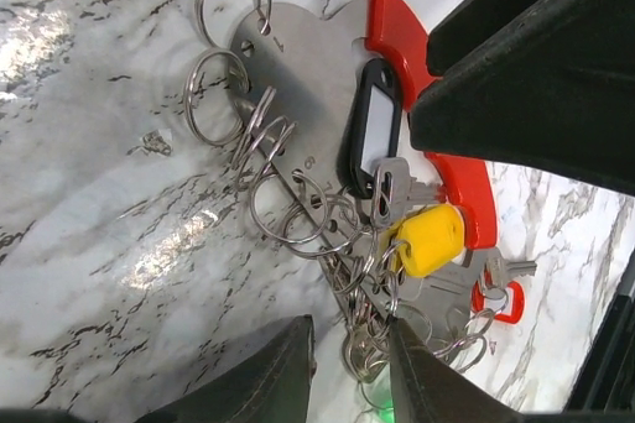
1. To push the yellow-tagged key @ [433, 235] off the farther of the photo's left and right edges, which side of it do I poke, right or left?
right
2. For a loop over y counting up from 0 in top-left-origin pixel coordinates, which is reached first, the black key tag @ [379, 100] or the yellow-tagged key @ [433, 235]?
the black key tag
